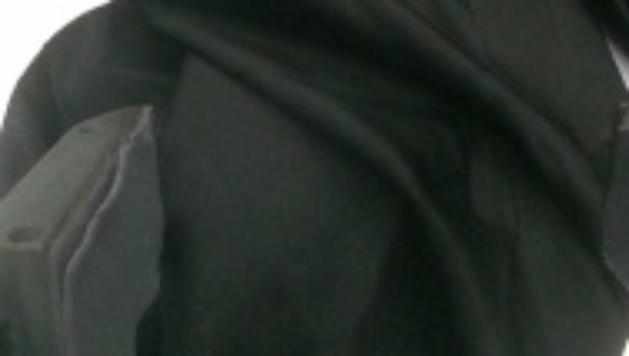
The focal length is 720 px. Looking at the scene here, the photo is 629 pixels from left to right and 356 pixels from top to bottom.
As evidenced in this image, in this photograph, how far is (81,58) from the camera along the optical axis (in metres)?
0.121

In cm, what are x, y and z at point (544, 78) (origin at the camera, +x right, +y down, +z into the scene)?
(5.0, -2.2, 15.5)

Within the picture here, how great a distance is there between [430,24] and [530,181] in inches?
1.38

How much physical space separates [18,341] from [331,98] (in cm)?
6.6

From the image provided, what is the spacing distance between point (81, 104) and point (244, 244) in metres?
0.036

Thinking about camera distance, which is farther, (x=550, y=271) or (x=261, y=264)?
(x=550, y=271)

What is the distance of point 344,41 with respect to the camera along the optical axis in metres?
0.125

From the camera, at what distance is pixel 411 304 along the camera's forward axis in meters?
0.116

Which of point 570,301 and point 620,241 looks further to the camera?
point 570,301

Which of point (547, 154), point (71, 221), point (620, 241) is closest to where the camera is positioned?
point (71, 221)

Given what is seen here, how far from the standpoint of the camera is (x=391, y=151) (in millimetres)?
117

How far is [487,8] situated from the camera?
0.513 ft

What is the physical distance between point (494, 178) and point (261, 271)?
5.2 centimetres

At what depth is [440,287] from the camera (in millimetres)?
116

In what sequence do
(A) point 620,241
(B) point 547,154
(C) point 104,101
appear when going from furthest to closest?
(B) point 547,154 > (C) point 104,101 > (A) point 620,241

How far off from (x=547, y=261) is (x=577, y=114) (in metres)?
0.042

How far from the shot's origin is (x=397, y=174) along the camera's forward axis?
0.117 meters

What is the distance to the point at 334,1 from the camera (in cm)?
12.2

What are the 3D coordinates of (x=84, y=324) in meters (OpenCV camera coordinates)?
(-0.022, 0.014, 0.072)

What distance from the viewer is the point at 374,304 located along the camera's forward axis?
0.368 ft

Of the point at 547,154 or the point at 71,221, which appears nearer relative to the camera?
the point at 71,221

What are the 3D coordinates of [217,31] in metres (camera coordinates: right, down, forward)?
(-0.017, -0.025, 0.123)

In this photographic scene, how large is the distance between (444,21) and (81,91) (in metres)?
0.072
